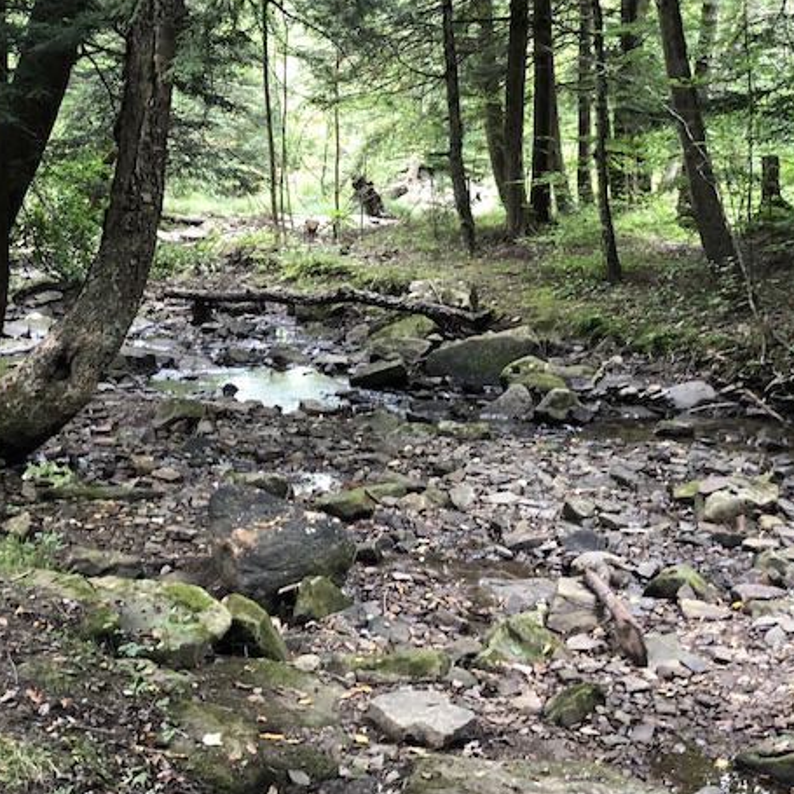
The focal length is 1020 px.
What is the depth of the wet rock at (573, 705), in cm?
516.4
